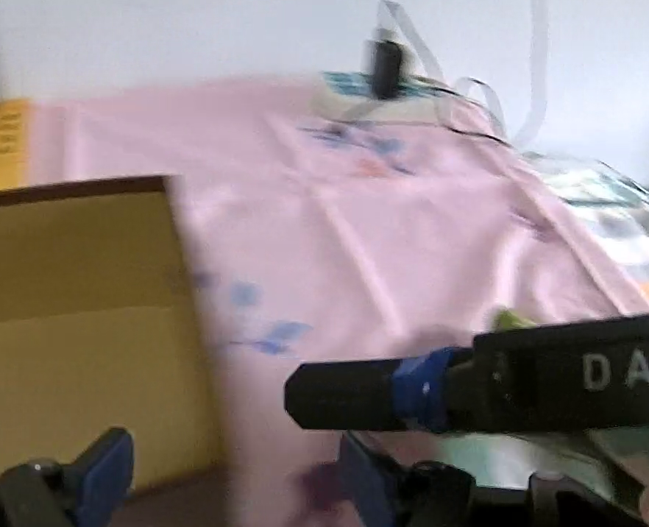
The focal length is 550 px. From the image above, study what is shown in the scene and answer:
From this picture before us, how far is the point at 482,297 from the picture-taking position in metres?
0.451

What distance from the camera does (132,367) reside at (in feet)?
1.112

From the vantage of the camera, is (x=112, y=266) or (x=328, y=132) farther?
(x=328, y=132)

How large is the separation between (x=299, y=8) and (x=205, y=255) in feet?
1.310

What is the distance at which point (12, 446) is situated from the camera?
27.8cm

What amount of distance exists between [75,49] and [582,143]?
954mm

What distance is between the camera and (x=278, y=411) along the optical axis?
0.337m

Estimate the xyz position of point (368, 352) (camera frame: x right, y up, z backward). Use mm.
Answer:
(32, -63, -385)

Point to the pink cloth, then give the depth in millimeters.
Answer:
(377, 230), 497 millimeters

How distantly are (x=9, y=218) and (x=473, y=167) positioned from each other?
1.629 feet

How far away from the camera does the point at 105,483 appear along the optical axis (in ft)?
0.358

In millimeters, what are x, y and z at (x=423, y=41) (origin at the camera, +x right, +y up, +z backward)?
(153, 328, -760)

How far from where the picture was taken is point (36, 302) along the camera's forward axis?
1.134 feet

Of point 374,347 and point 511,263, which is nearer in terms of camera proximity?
point 374,347

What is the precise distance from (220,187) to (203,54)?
9.69 inches

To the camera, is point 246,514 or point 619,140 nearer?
point 246,514

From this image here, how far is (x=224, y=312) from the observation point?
0.396 metres

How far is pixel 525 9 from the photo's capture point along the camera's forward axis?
782 mm
